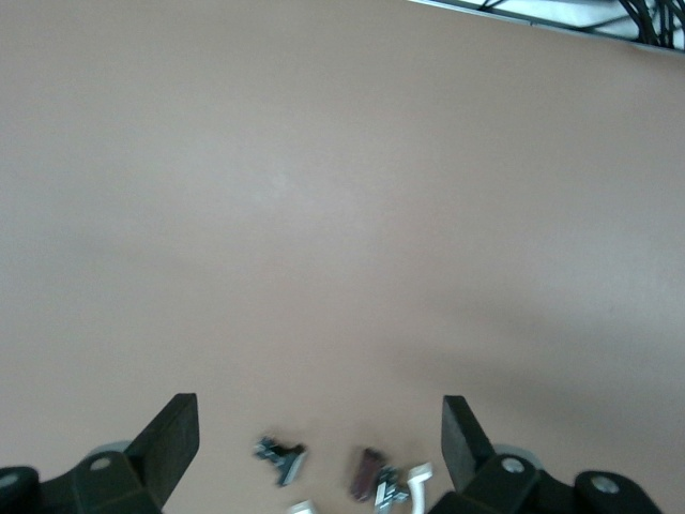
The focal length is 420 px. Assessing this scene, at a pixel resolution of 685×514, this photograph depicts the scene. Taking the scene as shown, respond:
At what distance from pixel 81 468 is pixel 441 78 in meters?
0.54

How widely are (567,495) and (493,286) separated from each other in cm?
44.5

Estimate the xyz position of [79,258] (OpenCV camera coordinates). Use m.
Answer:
(-0.385, -0.004, 0.595)

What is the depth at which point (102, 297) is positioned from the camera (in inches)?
23.35

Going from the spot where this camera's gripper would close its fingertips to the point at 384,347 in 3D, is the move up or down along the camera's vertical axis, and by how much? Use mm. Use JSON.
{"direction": "down", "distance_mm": 51}

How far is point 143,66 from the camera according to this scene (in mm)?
570

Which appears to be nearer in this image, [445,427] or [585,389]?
[445,427]

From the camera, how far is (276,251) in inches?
21.96

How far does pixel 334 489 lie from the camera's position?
1.847 feet

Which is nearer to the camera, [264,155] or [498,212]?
[498,212]

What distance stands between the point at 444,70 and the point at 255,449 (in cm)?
56.3

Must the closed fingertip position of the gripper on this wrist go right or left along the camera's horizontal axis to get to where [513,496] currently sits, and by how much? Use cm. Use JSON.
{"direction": "right", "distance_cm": 4.8}

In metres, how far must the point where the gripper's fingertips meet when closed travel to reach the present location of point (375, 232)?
0.39

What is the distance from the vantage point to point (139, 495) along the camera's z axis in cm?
8.6

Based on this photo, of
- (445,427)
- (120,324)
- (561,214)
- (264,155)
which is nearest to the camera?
(445,427)

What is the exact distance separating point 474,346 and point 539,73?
349 mm

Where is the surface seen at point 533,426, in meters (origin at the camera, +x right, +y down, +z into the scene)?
(0.240, 0.211, 0.526)

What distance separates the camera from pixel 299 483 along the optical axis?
1.867ft

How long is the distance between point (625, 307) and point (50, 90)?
2.715 ft

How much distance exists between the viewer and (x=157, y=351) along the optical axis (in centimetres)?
58.6

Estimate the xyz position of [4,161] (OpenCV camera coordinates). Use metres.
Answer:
(-0.499, -0.147, 0.602)

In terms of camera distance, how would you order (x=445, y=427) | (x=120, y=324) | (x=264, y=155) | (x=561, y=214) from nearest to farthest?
(x=445, y=427) < (x=561, y=214) < (x=264, y=155) < (x=120, y=324)

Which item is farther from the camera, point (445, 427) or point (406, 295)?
point (406, 295)

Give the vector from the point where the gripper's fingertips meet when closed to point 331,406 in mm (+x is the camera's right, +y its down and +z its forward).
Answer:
(-9, 133, 394)

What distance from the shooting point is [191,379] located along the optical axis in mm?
582

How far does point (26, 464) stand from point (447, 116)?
0.79 metres

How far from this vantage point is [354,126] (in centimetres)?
53.7
